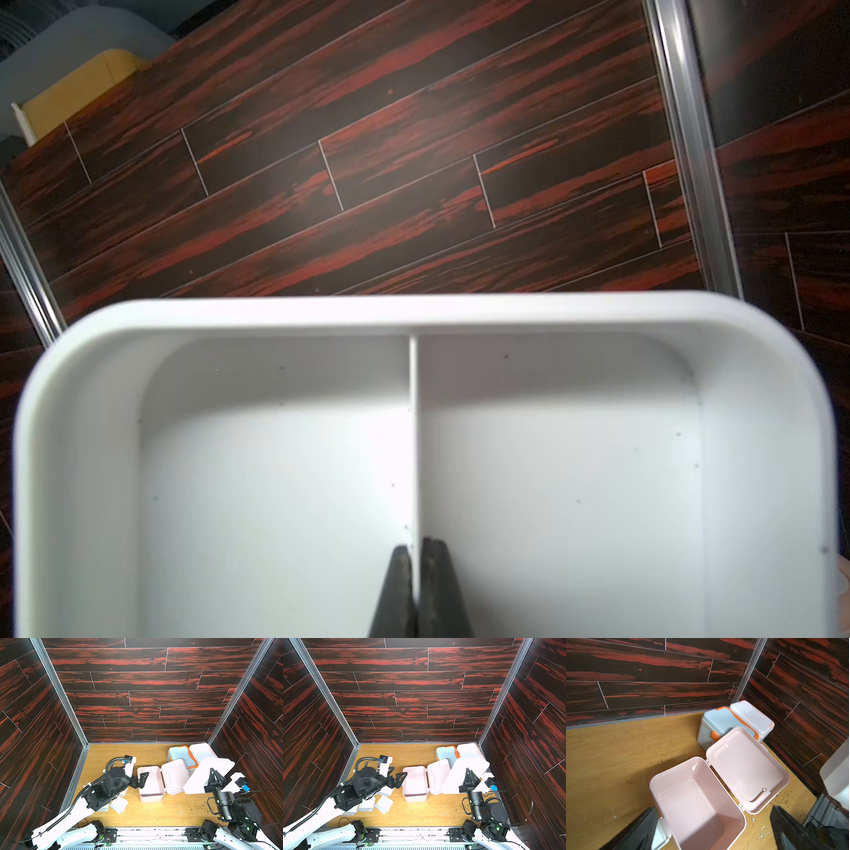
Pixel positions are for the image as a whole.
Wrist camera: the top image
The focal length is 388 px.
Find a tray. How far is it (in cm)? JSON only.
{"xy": [388, 313], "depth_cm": 8.0}
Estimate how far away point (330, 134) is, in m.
0.619
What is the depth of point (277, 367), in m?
0.099
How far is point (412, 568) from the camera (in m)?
0.083
